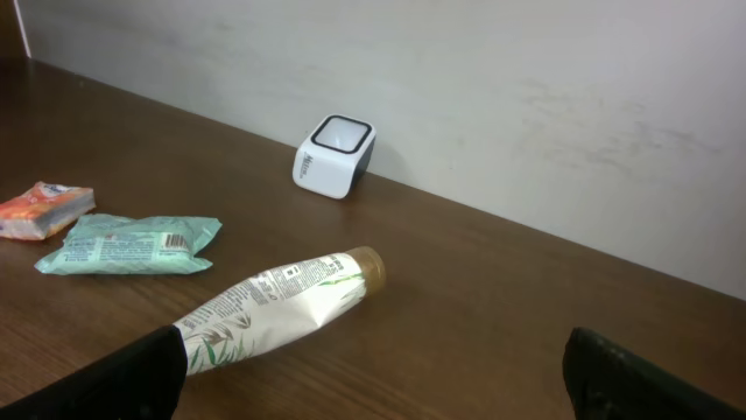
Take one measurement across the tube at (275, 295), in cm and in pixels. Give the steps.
Actual size ≈ 6.1 cm
Edge pixels: (265, 271), (293, 340)
Size in pixels = √((293 - 265)² + (340 - 271)²) = 74 px
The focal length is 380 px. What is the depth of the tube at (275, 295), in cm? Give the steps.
Distance from the camera = focal length × actual size / size in pixels = 380 × 6.1 / 74 = 31.3 cm
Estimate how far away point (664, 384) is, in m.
0.065
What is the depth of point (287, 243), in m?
0.434
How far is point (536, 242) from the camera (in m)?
0.568
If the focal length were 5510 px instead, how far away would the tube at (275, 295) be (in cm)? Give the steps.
Distance from the camera = focal length × actual size / size in pixels = 5510 × 6.1 / 74 = 454.2 cm
